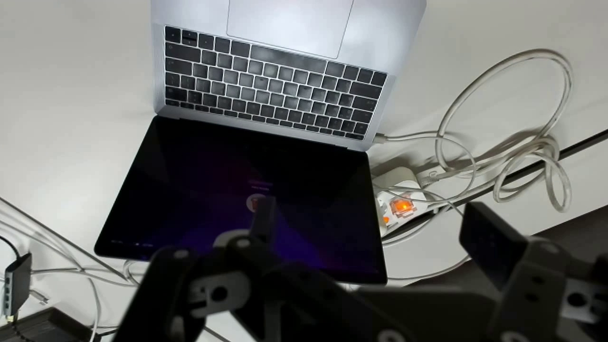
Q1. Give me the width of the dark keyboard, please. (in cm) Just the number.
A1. 9.8

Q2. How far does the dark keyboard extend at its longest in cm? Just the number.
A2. 27.3

